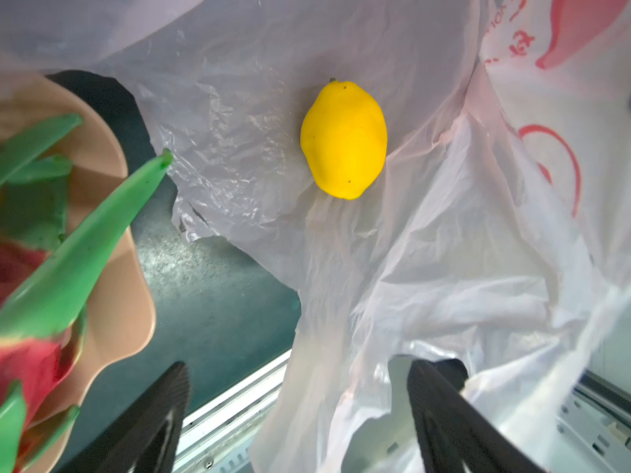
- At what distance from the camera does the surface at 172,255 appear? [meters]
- I'd say 0.20 m.
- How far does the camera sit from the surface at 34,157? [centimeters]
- I'd say 9 cm.
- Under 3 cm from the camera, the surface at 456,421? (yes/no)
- no
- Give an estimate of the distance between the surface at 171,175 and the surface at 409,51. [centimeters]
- I'd say 24 cm.
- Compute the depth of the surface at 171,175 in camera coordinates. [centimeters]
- I'd say 18 cm.
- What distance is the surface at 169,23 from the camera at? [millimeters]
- Looks like 151 mm.
